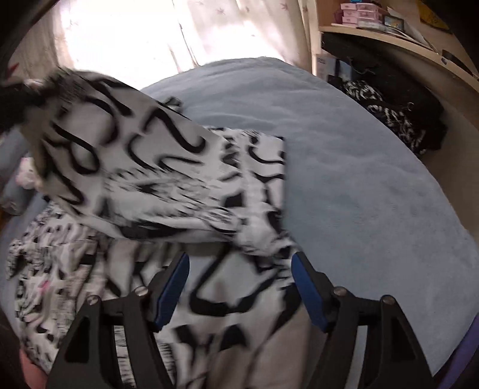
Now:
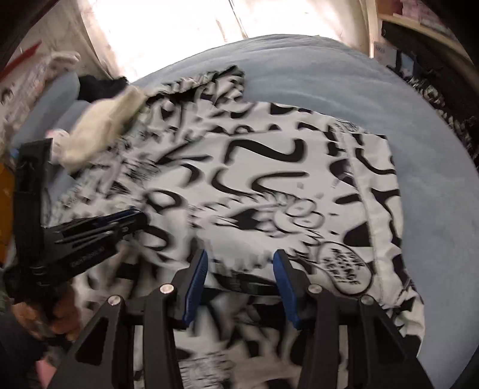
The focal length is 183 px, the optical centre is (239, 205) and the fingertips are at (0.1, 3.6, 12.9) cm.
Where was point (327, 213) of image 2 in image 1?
[212, 185]
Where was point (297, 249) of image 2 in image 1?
[180, 209]
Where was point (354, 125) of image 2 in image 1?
[256, 132]
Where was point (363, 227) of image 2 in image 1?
[240, 195]
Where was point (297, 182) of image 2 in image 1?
[192, 167]
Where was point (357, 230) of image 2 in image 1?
[234, 197]
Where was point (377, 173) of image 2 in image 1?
[263, 163]
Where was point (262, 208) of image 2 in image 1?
[161, 182]
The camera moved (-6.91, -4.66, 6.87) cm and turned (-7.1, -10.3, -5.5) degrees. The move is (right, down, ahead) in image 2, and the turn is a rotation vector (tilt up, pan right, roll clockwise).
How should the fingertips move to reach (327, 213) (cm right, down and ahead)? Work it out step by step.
Match in image 1: (212, 185)
Lens distortion: too large to triangulate
Depth ≈ 15.5 cm
Right of the camera ≈ 8.2 cm
Down from the camera ≈ 0.7 cm
Offset = (right, down, depth) - fingertips = (8.2, 0.7, 15.5) - (0.1, 3.6, 12.9) = (8.1, -2.9, 2.6) cm
If I closed now, would that point be between the fingertips? no
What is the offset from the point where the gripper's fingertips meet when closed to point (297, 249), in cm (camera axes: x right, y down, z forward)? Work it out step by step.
Match in image 1: (180, 209)
Lens distortion: too large to triangulate
Depth ≈ 14.8 cm
Right of the camera ≈ 5.0 cm
Down from the camera ≈ 3.8 cm
Offset = (right, down, depth) - fingertips = (5.0, 3.8, 14.8) - (0.1, 3.6, 12.9) = (4.9, 0.2, 1.9) cm
If I closed now, would that point be between the fingertips? no
